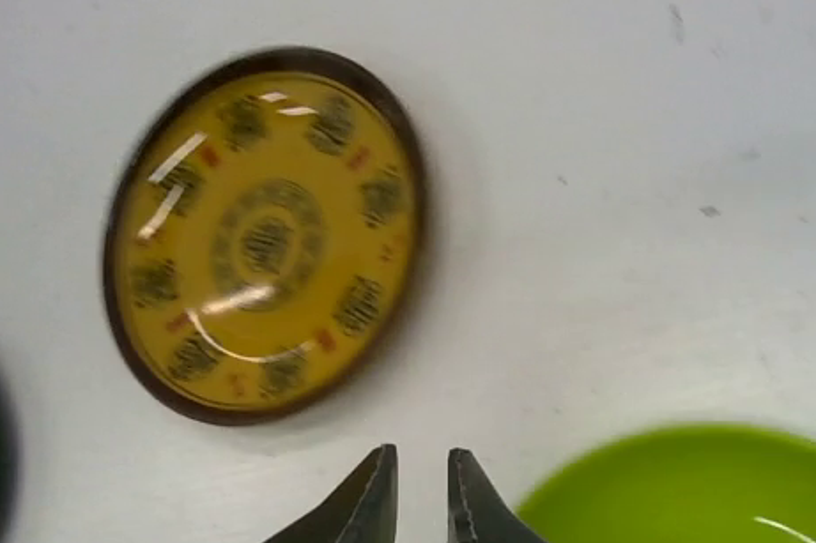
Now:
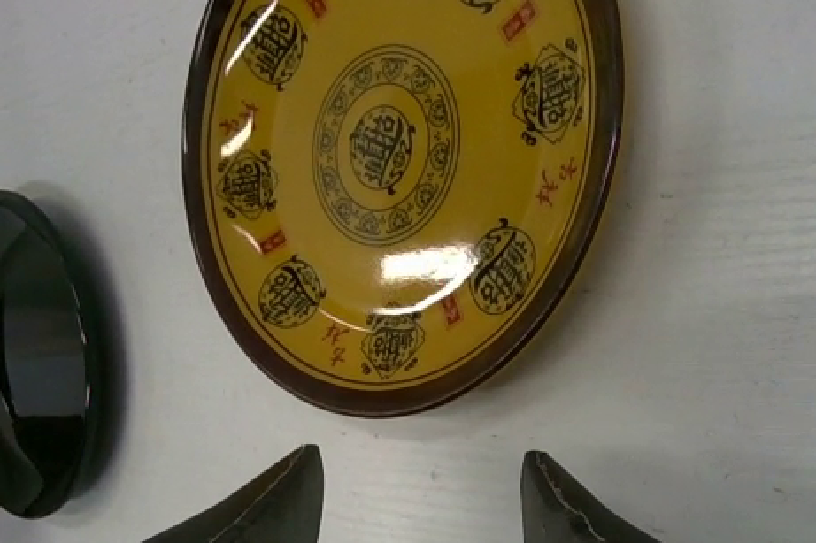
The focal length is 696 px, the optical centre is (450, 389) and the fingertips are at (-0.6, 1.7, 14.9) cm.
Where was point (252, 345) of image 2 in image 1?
[166, 397]
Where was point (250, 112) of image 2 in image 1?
[157, 233]
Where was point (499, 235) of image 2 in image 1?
[357, 287]
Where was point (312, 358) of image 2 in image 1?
[217, 397]
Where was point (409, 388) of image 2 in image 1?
[298, 399]
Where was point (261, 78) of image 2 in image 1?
[166, 210]
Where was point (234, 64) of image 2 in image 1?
[145, 201]
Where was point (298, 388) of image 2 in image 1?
[209, 418]
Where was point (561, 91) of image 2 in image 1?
[390, 194]
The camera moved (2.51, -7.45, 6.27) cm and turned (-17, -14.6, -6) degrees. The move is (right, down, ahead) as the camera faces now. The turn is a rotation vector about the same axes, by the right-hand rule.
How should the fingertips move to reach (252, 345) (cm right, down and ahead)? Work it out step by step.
Match in image 1: (166, 397)
Lens distortion: small
Corrected for the turn = (166, 397) rotated by (17, 14.6, 6) degrees = (361, 170)
Shift in y = 170 - 345 = -175 px
Pixels from centre = 170 - 389 = -219 px
Depth = (focal length * move down - pixels from centre * move ahead) / shift = (696 * (-7.45) - (-219) * 6.27) / (-175) = (-5185.2 - (-1373.13)) / (-175) = -3812.07 / (-175) = 21.8 cm
Right of the camera = (x - centre x) * depth / focal length = (252 - 450) * 21.8 / 696 = -6.2 cm
Down from the camera = (y - centre y) * depth / focal length = (345 - 389) * 21.8 / 696 = -1.4 cm
Offset = (right, down, depth) - fingertips = (-6.2, -1.4, 21.8) - (-0.6, 1.7, 14.9) = (-5.6, -3.1, 6.9) cm
Between the fingers? no
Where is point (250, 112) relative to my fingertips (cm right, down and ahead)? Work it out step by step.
Match in image 1: (157, 233)
Lens distortion: small
Corrected for the turn = (157, 233) rotated by (17, 14.6, 6) degrees = (357, -10)
Shift in y = -10 - 112 = -122 px
Pixels from centre = -10 - 389 = -399 px
Depth = (focal length * move down - pixels from centre * move ahead) / shift = (696 * (-7.45) - (-399) * 6.27) / (-122) = (-5185.2 - (-2501.73)) / (-122) = -2683.47 / (-122) = 22.0 cm
Right of the camera = (x - centre x) * depth / focal length = (250 - 450) * 22.0 / 696 = -6.3 cm
Down from the camera = (y - centre y) * depth / focal length = (112 - 389) * 22.0 / 696 = -8.8 cm
Offset = (right, down, depth) - fingertips = (-6.3, -8.8, 22.0) - (-0.6, 1.7, 14.9) = (-5.7, -10.5, 7.1) cm
Between the fingers? no
